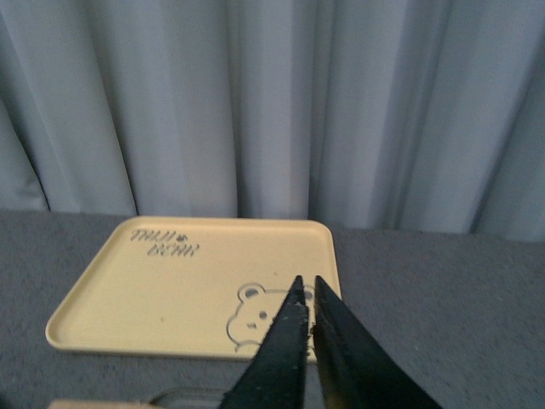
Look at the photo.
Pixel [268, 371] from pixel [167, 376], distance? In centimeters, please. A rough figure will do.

Close to 30 cm.

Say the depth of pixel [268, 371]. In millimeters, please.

Maybe 65 mm.

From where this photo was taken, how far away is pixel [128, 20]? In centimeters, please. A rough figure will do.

39 cm from the camera.

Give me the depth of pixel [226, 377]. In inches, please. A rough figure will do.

It's roughly 12 in from the lens.

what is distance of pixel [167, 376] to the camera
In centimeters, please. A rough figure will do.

31 cm from the camera.

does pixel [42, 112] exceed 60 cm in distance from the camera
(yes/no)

No.

